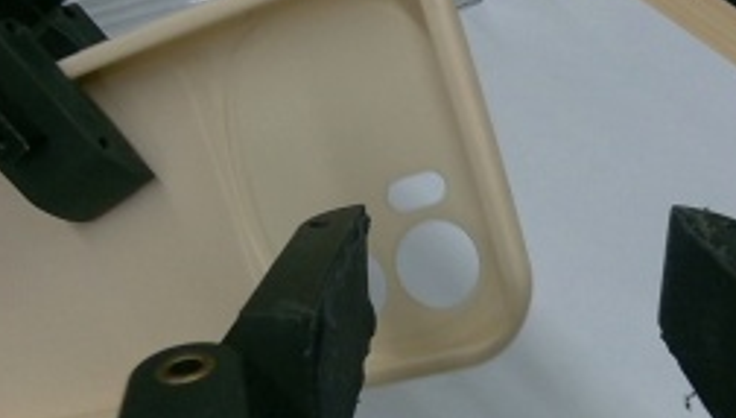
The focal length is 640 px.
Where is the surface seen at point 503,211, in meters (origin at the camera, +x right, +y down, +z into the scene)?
(0.027, 0.001, 0.122)

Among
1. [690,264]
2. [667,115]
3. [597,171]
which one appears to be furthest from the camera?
[667,115]

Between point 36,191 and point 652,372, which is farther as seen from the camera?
point 652,372

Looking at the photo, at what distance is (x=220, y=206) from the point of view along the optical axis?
145mm

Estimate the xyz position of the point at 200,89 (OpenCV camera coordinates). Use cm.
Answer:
(-3.5, -2.5, 14.1)

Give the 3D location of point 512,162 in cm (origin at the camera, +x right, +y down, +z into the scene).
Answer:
(6.8, -2.2, 29.3)

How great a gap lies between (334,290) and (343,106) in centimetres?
6.2

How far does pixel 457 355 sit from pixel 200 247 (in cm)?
6.2

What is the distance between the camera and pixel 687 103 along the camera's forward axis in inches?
12.95

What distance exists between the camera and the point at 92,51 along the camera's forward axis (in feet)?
0.458

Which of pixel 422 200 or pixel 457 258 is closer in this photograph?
pixel 422 200

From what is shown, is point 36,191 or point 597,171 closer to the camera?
point 36,191

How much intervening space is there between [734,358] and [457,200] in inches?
2.54

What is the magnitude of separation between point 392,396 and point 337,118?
0.123 metres

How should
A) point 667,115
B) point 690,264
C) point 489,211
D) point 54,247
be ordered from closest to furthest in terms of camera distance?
point 690,264
point 489,211
point 54,247
point 667,115

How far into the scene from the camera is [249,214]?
0.144 metres

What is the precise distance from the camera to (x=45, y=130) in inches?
5.37

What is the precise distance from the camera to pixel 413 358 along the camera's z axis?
132mm

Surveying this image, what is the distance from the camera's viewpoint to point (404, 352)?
0.134 m

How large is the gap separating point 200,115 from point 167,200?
21 mm

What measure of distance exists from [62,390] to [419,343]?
0.093m

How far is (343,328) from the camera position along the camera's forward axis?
0.264 feet

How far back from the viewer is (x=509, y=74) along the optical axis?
331mm
